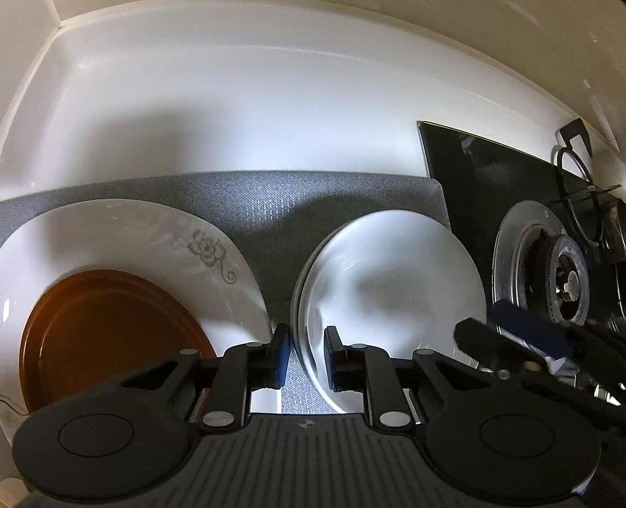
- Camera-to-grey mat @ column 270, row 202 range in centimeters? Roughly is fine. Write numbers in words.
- Twenty centimetres
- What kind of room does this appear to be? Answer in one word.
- Kitchen
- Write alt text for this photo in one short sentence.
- A black gripper reaches toward stacked white bowls beside a floral white plate holding a brown dish, with a gas stove to the right.
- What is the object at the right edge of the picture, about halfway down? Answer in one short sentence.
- It is a round gas stove burner.
